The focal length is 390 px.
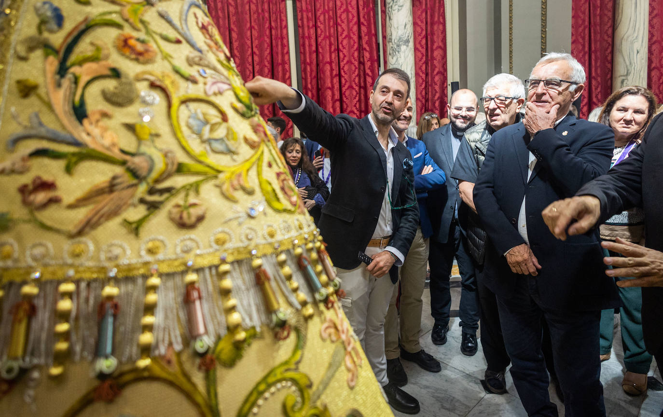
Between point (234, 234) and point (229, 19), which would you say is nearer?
point (234, 234)

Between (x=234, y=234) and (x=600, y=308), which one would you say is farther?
(x=600, y=308)

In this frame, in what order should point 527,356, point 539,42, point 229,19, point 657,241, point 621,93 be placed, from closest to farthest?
point 657,241 < point 527,356 < point 621,93 < point 229,19 < point 539,42

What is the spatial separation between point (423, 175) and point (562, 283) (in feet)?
4.21

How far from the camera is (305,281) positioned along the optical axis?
1.41 feet

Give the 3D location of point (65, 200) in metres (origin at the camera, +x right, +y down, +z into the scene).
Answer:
(-0.23, -0.01, 0.33)

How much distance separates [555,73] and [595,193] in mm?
782

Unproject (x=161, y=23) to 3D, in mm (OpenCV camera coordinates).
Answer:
(-175, -191, 400)

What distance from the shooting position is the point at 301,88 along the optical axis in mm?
5062

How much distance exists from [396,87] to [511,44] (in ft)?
14.3

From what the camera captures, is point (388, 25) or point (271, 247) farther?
point (388, 25)

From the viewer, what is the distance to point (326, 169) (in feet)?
10.9

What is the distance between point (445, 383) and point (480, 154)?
147 cm

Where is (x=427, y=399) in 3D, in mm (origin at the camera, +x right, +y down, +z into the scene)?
(572, 1137, 2307)

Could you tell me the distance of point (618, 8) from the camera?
16.1 ft

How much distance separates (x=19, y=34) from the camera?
36cm

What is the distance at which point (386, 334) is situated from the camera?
8.41 feet

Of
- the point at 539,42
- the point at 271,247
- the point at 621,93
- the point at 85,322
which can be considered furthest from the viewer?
the point at 539,42

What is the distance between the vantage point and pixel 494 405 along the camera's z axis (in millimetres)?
2232

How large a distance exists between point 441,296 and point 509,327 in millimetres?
1073

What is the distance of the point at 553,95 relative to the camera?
1.74 meters

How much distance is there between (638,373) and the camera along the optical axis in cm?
229

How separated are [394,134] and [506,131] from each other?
0.59 metres
